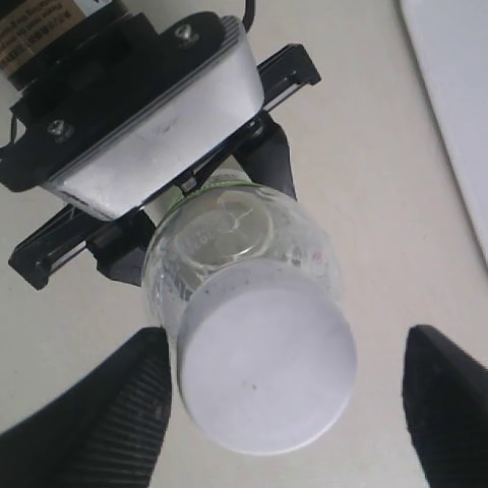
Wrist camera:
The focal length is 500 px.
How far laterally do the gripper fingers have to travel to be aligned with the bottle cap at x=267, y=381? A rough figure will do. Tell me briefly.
Probably 5 millimetres to the left.
